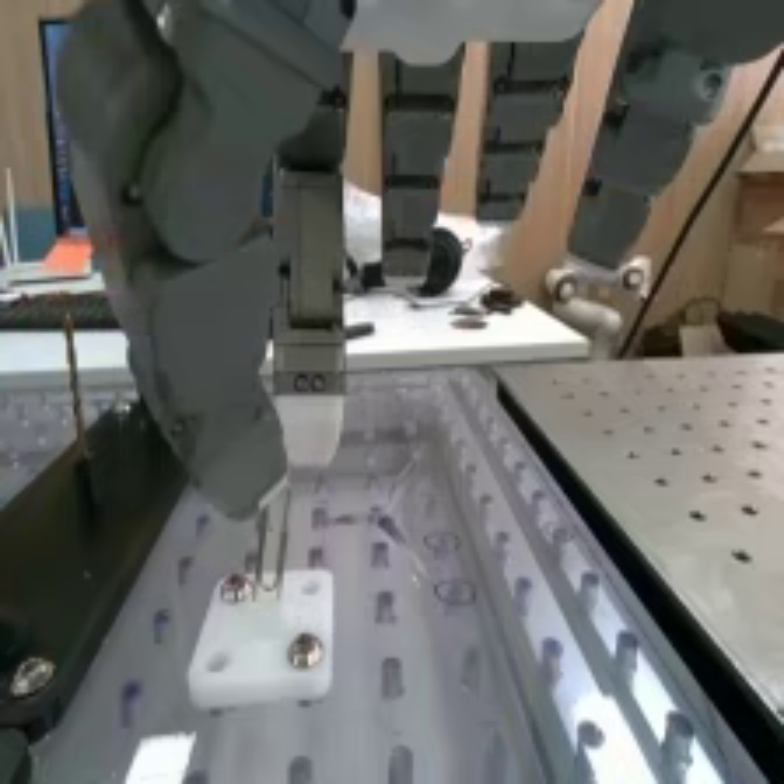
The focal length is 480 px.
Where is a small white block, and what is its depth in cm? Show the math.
Location: (239, 656)
Edges: (201, 640), (330, 640)
Size in pixels = 330 - 201 = 129 px
Physical size ≈ 3.9 cm
Distance from the camera = focal length · physical size / size in pixels = 480 · 3.9 / 129 = 14.5 cm
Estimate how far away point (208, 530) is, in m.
0.202
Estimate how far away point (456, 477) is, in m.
0.238
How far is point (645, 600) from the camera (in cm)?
18.5
